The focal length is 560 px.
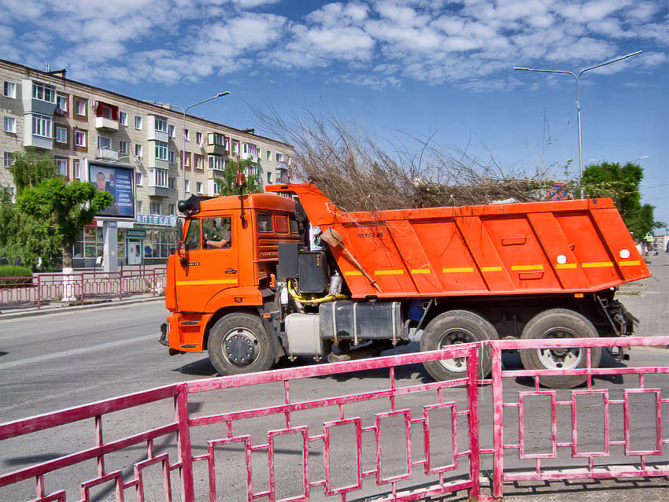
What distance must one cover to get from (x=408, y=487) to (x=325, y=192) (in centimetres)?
476

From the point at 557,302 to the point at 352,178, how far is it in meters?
3.18

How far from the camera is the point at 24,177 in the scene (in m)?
33.0

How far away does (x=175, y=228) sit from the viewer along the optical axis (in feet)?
28.3

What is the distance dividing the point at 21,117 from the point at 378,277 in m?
41.0

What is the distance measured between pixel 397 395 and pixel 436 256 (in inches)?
157

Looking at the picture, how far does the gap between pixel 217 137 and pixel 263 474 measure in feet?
190

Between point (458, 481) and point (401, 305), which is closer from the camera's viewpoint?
point (458, 481)

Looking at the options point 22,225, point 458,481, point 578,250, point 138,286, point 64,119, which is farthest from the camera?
point 64,119

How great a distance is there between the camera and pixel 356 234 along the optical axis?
25.1 ft

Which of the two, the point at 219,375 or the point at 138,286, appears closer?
the point at 219,375

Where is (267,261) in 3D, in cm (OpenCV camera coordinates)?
(-97, 16, 824)

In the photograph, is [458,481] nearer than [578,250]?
Yes

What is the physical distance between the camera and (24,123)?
4022 centimetres

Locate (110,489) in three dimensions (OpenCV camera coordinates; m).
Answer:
(-1.12, 1.20, 2.83)

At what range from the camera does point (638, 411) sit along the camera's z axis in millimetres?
3979

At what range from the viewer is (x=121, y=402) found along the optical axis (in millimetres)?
2719

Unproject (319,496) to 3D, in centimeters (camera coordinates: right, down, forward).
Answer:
(-9, 145, 333)

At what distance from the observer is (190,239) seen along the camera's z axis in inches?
329

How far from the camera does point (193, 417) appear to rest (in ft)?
10.5

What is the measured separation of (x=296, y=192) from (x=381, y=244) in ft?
4.59

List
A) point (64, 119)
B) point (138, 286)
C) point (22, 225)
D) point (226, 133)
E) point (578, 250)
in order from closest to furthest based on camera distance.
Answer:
point (578, 250), point (138, 286), point (22, 225), point (64, 119), point (226, 133)

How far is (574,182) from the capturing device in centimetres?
775
